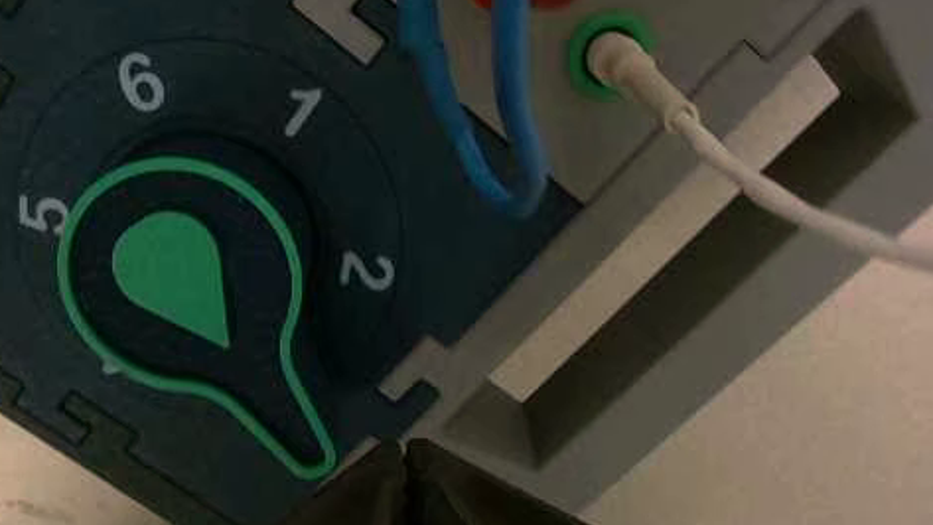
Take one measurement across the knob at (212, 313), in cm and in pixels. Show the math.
Real span ≈ 4.0 cm
Edge pixels: (75, 331), (304, 301)
Span in pixels = √((304 − 75)² + (331 − 301)²) = 231 px
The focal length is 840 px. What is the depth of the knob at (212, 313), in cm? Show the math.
Distance from the camera = focal length × real span / span in pixels = 840 × 4.0 / 231 = 14.5 cm
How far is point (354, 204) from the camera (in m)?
0.155
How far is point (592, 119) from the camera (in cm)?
14.5
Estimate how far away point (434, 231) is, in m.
0.156
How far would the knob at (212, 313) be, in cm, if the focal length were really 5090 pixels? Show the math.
Distance from the camera = focal length × real span / span in pixels = 5090 × 4.0 / 231 = 88.1 cm
